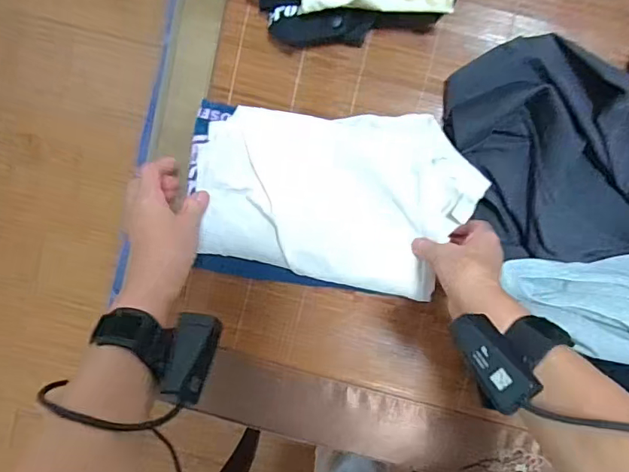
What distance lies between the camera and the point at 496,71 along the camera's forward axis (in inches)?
20.58

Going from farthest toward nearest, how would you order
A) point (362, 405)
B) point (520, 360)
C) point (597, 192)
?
point (362, 405)
point (597, 192)
point (520, 360)

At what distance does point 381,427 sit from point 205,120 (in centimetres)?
41.5

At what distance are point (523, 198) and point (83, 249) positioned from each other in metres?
1.154

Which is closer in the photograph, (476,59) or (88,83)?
(476,59)

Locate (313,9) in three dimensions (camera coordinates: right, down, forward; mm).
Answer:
(0, -223, 506)

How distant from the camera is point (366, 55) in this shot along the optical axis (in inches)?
21.84

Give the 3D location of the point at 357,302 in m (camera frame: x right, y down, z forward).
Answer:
(0.051, 0.081, 0.586)

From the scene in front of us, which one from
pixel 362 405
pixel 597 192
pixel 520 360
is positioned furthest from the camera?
pixel 362 405

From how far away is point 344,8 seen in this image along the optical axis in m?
0.512

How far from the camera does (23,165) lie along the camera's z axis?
3.958 ft

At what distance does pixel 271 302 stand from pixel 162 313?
0.643 feet

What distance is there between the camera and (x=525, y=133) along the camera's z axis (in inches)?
20.28

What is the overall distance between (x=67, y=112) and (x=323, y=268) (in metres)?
0.937

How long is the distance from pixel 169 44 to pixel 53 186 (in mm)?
800

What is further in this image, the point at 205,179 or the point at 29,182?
the point at 29,182

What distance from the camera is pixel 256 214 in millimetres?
538

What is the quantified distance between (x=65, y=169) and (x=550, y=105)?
1.112m

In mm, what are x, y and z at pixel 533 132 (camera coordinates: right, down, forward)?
(230, -107, 515)

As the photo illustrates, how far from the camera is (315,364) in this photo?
0.592 metres

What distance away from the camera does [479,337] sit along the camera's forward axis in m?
0.341

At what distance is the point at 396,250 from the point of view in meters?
0.524

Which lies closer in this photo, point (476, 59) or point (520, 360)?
point (520, 360)
